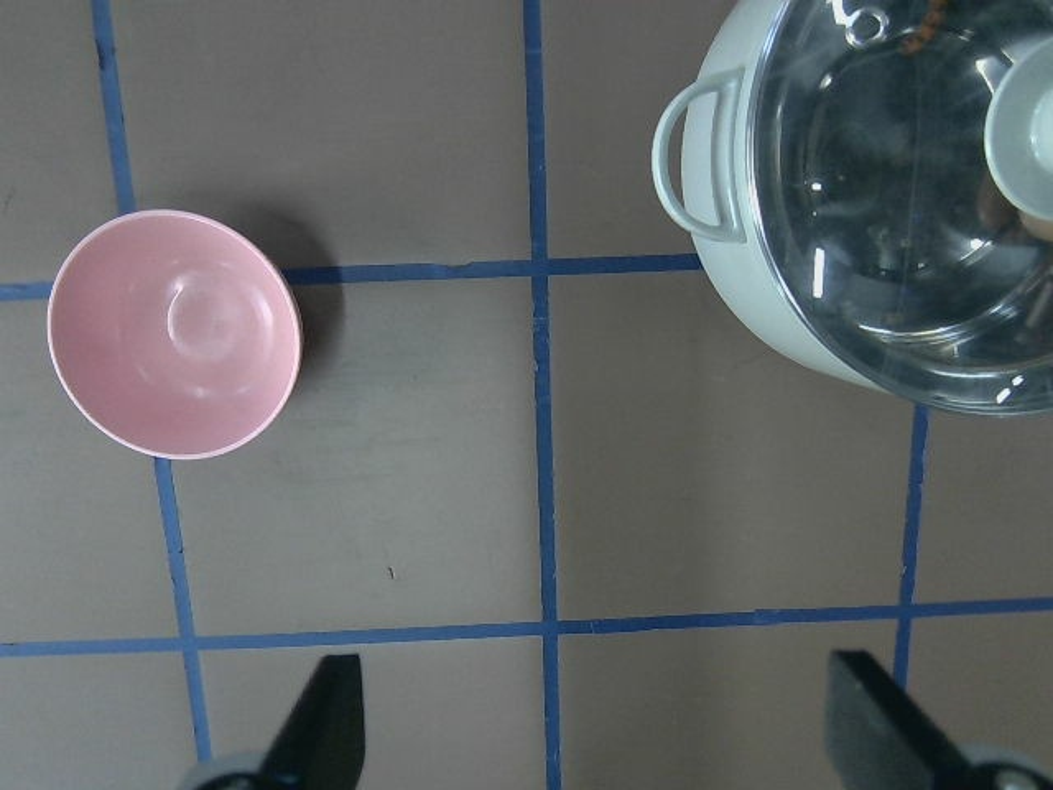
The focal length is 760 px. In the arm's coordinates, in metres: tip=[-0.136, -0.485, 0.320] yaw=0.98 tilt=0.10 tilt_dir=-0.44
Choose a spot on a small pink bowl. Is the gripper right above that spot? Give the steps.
Small pink bowl: at (173, 321)
Where the gripper would land: (543, 387)
Offset right in the picture ≈ -0.220 m
Offset up in the picture ≈ 0.044 m
Picture right, in the arm's axes = (cos(yaw), sin(yaw)) = (cos(0.98), sin(0.98)) = (0.557, 0.830)
Picture up, in the arm's axes = (-sin(yaw), cos(yaw)) = (-0.830, 0.557)
Move = offset right × picture right + offset up × picture up = -0.220 × (0.557, 0.830) + 0.044 × (-0.830, 0.557) = (-0.159, -0.158) m
Target = tip + move = (-0.136, -0.485) + (-0.159, -0.158) = (-0.295, -0.643) m
Distance to move = √((-0.159)² + (-0.158)²) = 0.224 m
Lined up (within 0.02 m)? 0.224 ≥ 0.02, so no
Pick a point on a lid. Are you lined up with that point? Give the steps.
Lid: at (900, 254)
Where the gripper would land: (543, 387)
Offset right in the picture ≈ 0.194 m
Offset up in the picture ≈ 0.080 m
Picture right, in the arm's axes = (cos(yaw), sin(yaw)) = (cos(0.98), sin(0.98)) = (0.557, 0.830)
Picture up, in the arm's axes = (-sin(yaw), cos(yaw)) = (-0.830, 0.557)
Move = offset right × picture right + offset up × picture up = 0.194 × (0.557, 0.830) + 0.080 × (-0.830, 0.557) = (0.042, 0.206) m
Target = tip + move = (-0.136, -0.485) + (0.042, 0.206) = (-0.094, -0.279) m
Distance to move = √(0.042² + 0.206²) = 0.210 m
Lined up (within 0.02 m)? 0.210 ≥ 0.02, so no
